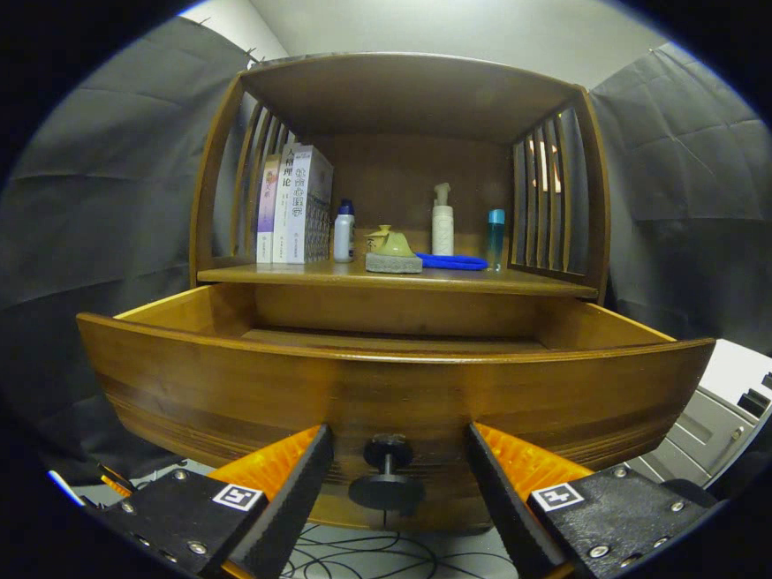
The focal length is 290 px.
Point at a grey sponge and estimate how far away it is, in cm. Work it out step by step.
Position in the image: (393, 264)
Edges: (364, 261), (422, 266)
Size in the image = √((422 - 364)² + (266 - 261)²) = 58 px
Physical size ≈ 7.5 cm
Distance from the camera = focal length · physical size / size in the image = 290 · 7.5 / 58 = 37.5 cm
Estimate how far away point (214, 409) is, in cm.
14.8
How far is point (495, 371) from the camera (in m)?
0.140
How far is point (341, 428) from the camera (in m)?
0.148
